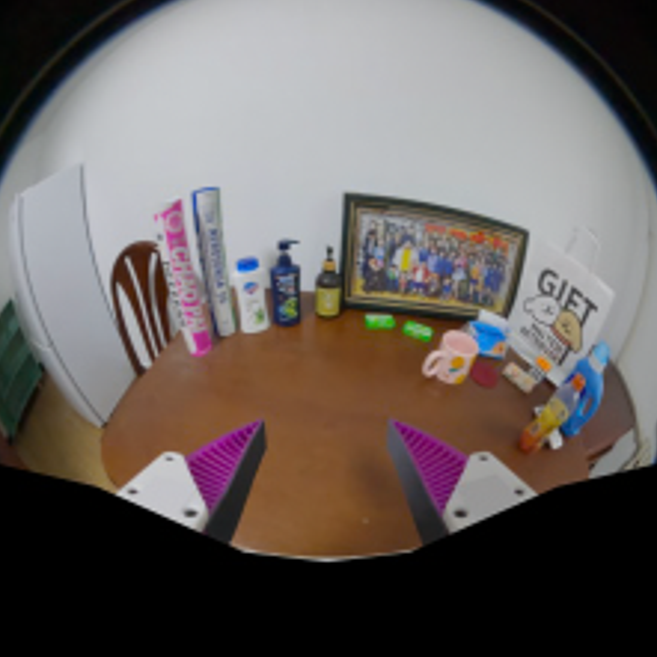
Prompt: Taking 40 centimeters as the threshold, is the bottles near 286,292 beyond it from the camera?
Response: Yes

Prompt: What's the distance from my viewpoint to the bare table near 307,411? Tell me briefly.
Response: Close to 50.8 centimeters.

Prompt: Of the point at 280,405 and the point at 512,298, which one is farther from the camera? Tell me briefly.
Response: The point at 512,298 is farther.

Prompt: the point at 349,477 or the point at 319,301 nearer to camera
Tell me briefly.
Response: It looks like the point at 349,477 is nearer.

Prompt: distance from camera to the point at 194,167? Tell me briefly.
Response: 68.7 centimeters.

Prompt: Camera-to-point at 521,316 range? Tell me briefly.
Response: 62.8 centimeters from the camera.

